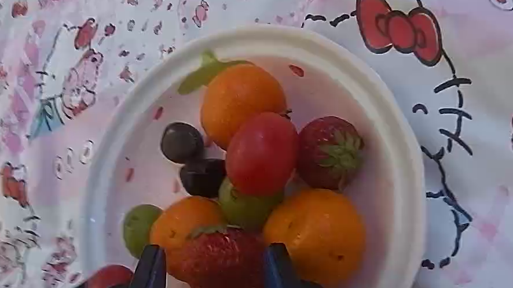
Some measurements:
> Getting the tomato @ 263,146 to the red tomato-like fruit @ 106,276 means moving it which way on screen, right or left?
left
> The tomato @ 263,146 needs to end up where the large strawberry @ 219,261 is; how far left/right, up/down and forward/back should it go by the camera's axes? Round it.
2 cm to the left, 4 cm down, 1 cm back
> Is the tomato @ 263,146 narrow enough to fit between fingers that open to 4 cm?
yes
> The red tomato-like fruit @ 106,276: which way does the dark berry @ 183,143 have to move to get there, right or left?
left
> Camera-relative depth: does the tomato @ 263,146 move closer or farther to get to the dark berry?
farther
